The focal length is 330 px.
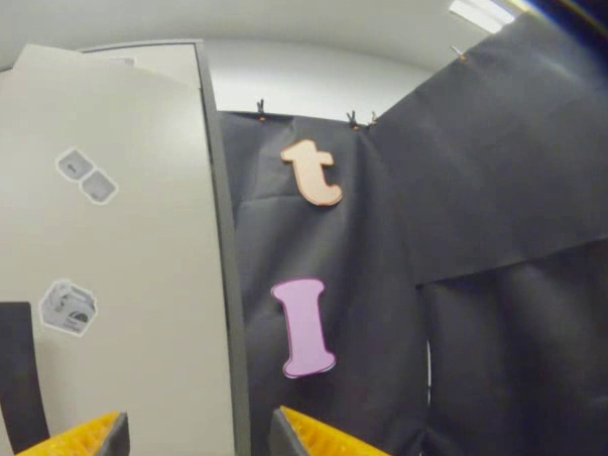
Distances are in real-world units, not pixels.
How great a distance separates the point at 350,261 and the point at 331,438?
2.803 feet

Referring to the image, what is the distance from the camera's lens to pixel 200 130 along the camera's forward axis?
38.2 centimetres

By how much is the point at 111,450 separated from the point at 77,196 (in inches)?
11.14

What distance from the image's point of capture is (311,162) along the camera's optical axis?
1.036m

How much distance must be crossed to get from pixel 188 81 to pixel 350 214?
686 millimetres

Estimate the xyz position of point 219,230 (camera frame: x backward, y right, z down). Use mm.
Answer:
(-351, -93, 3)

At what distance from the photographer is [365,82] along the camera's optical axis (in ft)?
4.487

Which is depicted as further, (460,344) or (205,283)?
(460,344)

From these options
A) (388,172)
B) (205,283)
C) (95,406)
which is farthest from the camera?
(388,172)

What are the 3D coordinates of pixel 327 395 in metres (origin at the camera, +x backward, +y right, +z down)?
(-0.800, 0.098, 0.516)

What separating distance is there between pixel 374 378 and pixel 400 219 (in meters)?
0.580

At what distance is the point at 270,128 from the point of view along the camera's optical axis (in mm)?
1073

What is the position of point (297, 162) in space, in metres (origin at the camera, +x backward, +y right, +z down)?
(-1.019, -0.009, -0.234)

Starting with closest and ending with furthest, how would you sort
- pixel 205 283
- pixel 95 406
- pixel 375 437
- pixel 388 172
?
pixel 95 406 → pixel 205 283 → pixel 375 437 → pixel 388 172

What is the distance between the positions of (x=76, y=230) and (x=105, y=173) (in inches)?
3.17

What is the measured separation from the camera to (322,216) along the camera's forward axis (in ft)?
3.216

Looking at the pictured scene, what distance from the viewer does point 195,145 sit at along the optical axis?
370 mm

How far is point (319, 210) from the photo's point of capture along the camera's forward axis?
0.984 m

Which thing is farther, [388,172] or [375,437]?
[388,172]

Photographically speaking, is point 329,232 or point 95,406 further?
point 329,232

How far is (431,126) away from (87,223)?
1025mm

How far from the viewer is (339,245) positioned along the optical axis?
0.945 metres

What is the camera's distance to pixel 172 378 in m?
0.267
